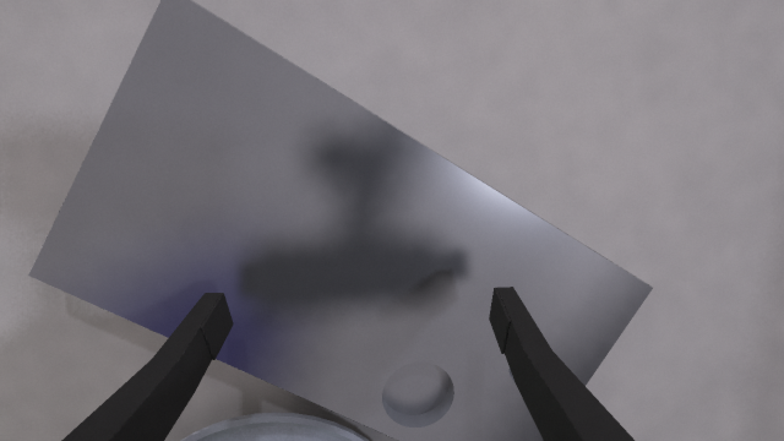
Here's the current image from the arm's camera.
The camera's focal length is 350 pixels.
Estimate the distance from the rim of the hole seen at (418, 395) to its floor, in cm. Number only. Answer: 0.8
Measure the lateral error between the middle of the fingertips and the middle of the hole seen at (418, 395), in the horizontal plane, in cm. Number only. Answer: 5.4
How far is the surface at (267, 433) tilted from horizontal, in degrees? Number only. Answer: 1
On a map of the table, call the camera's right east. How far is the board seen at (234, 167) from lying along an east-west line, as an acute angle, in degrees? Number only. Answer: 31
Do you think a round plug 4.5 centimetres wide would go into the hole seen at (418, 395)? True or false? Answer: false
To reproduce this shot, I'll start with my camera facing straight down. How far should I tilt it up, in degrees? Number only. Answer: 11
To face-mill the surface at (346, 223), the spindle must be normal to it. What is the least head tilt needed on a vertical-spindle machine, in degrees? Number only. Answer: 0
